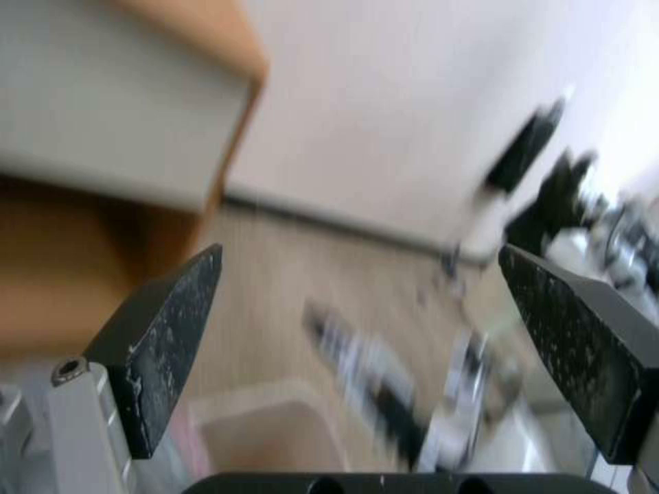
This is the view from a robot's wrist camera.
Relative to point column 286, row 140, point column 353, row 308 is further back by 0.199 meters.
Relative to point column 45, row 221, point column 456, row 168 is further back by 0.794 meters.
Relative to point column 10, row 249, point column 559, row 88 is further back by 0.890 meters.
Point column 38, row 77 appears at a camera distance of 0.263 meters.
